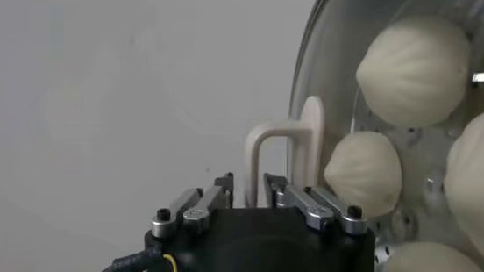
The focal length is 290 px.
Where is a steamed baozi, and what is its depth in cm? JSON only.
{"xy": [412, 70], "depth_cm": 17.8}
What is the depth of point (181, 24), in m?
0.50
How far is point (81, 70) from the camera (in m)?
0.49
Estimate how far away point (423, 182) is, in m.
0.22
